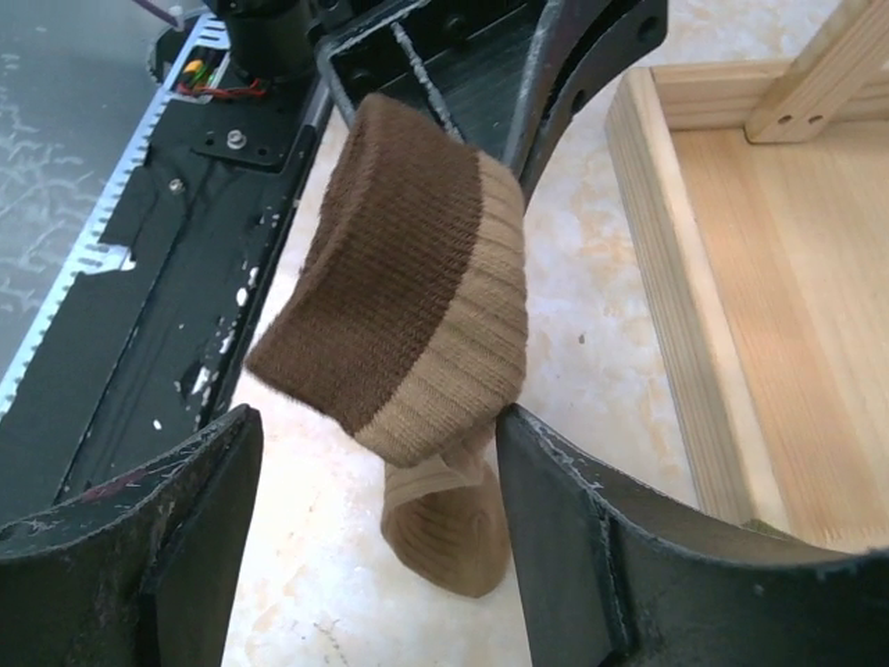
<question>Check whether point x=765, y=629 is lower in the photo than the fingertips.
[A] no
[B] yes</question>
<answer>B</answer>
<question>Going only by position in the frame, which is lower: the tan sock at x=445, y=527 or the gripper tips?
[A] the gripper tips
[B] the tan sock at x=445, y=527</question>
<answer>B</answer>
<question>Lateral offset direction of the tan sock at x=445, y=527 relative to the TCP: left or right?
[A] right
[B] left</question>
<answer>A</answer>
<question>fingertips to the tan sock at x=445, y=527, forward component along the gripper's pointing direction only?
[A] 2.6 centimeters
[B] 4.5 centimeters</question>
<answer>B</answer>
